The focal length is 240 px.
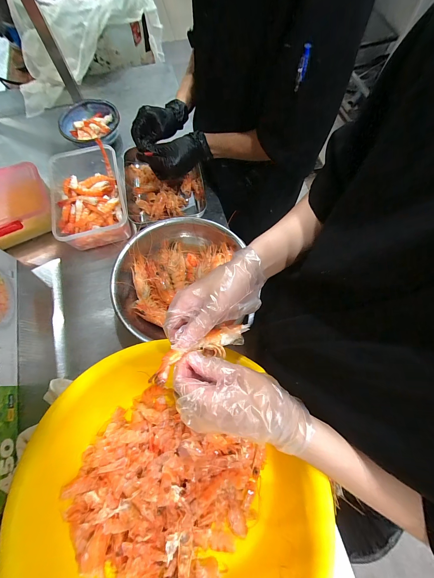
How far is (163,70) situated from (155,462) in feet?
3.416

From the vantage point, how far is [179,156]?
50.6 cm

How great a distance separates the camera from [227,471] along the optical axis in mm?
411

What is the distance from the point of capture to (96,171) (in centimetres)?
65.4

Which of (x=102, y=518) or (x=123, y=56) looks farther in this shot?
(x=123, y=56)

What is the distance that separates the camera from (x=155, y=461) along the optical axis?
15.83 inches

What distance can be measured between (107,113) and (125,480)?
86.0 cm

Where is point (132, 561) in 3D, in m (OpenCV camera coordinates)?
(-0.123, 0.399, 0.358)

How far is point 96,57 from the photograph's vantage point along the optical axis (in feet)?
2.412

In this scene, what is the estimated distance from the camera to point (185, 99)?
0.559 meters

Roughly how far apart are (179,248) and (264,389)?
386mm

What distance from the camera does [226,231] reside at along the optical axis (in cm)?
52.0

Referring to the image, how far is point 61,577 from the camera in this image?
1.099 ft

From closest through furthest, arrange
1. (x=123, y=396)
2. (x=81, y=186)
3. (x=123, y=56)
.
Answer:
1. (x=123, y=396)
2. (x=81, y=186)
3. (x=123, y=56)

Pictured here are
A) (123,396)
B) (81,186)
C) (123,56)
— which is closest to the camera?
(123,396)

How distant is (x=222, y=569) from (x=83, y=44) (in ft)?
4.010

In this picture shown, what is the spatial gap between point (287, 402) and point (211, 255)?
14.42 inches

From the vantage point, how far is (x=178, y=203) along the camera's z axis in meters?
0.625

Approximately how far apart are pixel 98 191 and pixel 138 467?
1.940 ft

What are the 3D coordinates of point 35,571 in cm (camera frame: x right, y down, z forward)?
(-23.8, 37.0, 32.0)

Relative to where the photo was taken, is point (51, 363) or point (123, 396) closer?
point (123, 396)

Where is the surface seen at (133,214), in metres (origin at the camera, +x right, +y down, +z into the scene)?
(-0.210, -0.187, 0.618)
